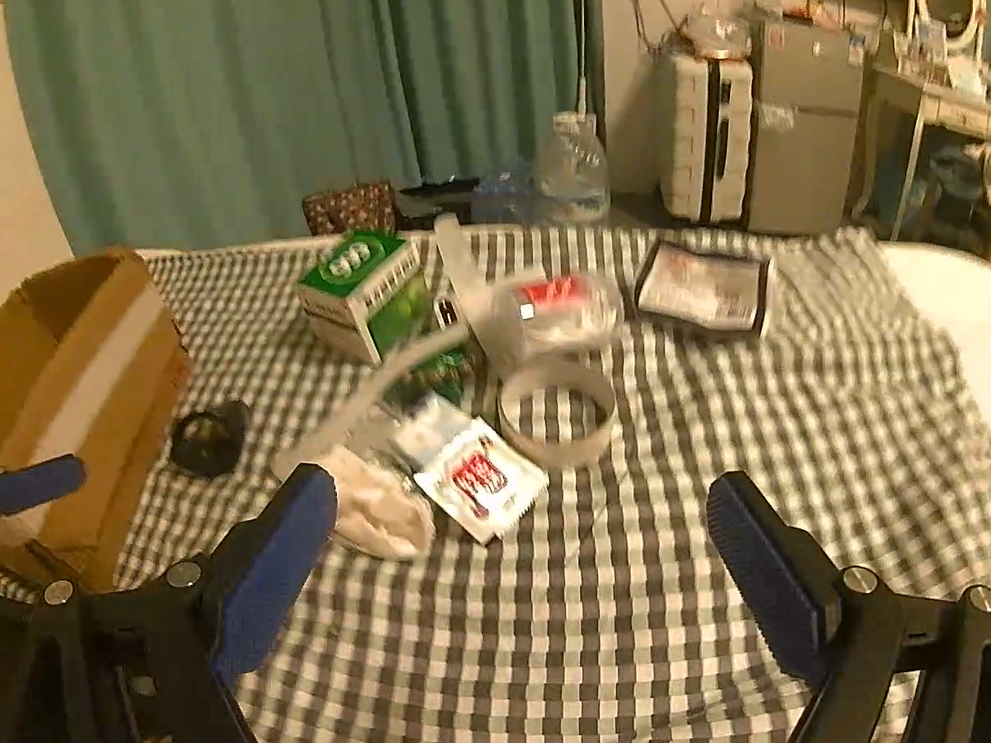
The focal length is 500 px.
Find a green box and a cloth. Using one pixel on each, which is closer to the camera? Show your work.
Green box: pixel (367, 302), depth ≈ 38.4 cm
Cloth: pixel (580, 677), depth ≈ 21.1 cm
Depths: 21.1 < 38.4
Closer: cloth
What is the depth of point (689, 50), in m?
1.422
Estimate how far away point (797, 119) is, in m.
1.360
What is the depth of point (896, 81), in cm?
126.4
